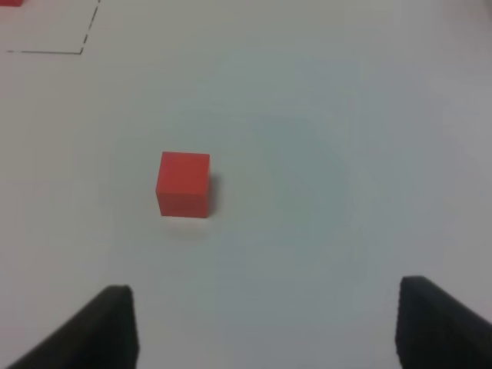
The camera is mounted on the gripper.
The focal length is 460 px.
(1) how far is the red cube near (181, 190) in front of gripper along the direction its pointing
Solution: 0.245 m along the approach axis.
